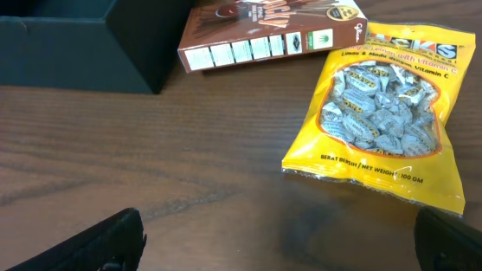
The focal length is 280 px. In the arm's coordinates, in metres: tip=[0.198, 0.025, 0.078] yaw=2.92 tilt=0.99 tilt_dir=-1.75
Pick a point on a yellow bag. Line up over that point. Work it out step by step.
Yellow bag: at (372, 140)
Where the gripper would land: (284, 261)
Error right in the picture ≈ 0.058 m
Error up in the picture ≈ 0.066 m
Picture right, in the arm's axes = (cos(yaw), sin(yaw)) = (cos(2.92), sin(2.92)) = (-0.976, 0.220)
Picture up, in the arm's axes = (-sin(yaw), cos(yaw)) = (-0.220, -0.976)
Move = error right × picture right + error up × picture up = 0.058 × (-0.976, 0.220) + 0.066 × (-0.220, -0.976) = (-0.071, -0.052) m
Target = tip + move = (0.198, 0.025) + (-0.071, -0.052) = (0.127, -0.027) m
Distance to move = √((-0.071)² + (-0.052)²) = 0.088 m
Already lined up (within 0.02 m)? 0.088 ≥ 0.02, so no
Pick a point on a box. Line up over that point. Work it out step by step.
Box: at (279, 26)
Where the gripper would land: (284, 261)
Error right in the picture ≈ 0.001 m
Error up in the picture ≈ 0.161 m
Picture right, in the arm's axes = (cos(yaw), sin(yaw)) = (cos(2.92), sin(2.92)) = (-0.976, 0.220)
Picture up, in the arm's axes = (-sin(yaw), cos(yaw)) = (-0.220, -0.976)
Move = error right × picture right + error up × picture up = 0.001 × (-0.976, 0.220) + 0.161 × (-0.220, -0.976) = (-0.036, -0.157) m
Target = tip + move = (0.198, 0.025) + (-0.036, -0.157) = (0.162, -0.132) m
Distance to move = √((-0.036)² + (-0.157)²) = 0.161 m
Already lined up (within 0.02 m)? 0.161 ≥ 0.02, so no
